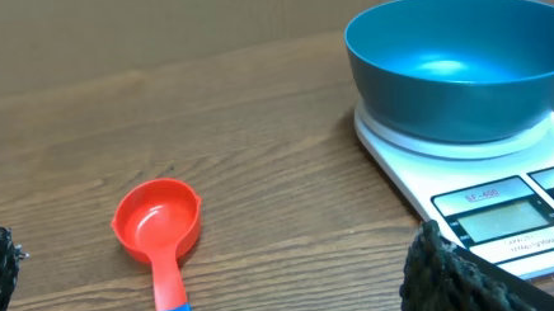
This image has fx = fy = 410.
> Which answer, right or left, is the mistaken side of the gripper where the red measuring scoop at (155, 224) sits in the camera view? Return JSON.
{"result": "right"}
> After the wrist spins the camera 180 degrees about its viewing axis, where does the red measuring scoop at (155, 224) appear, right or left? Return JSON.
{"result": "right"}
